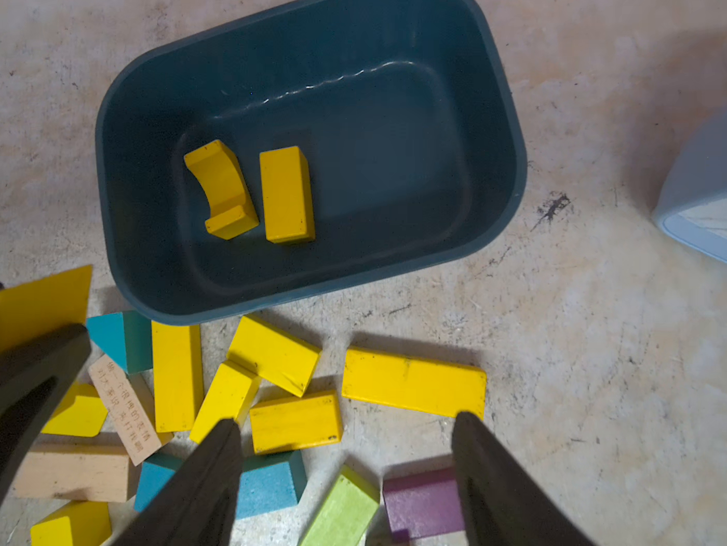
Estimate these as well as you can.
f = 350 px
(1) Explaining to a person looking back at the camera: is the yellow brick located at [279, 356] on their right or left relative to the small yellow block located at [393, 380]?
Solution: right
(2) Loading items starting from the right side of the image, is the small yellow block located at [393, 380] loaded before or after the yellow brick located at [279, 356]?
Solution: before
